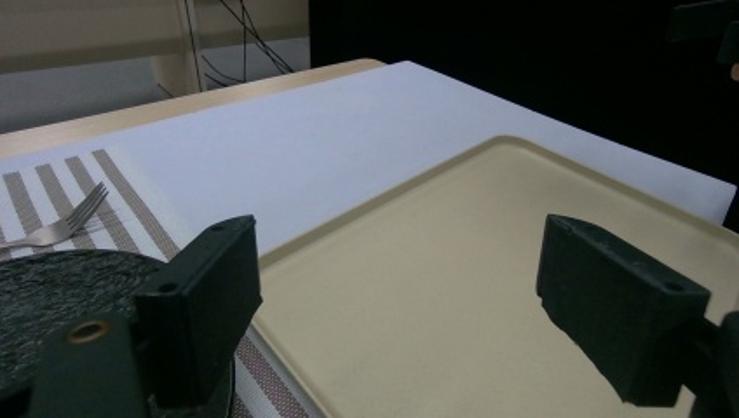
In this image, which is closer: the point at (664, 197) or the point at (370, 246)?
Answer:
The point at (370, 246).
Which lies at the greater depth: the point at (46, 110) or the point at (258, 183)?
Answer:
The point at (46, 110).
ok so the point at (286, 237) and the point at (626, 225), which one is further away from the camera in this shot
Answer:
The point at (626, 225).
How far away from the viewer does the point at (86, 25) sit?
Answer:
128.8 cm.
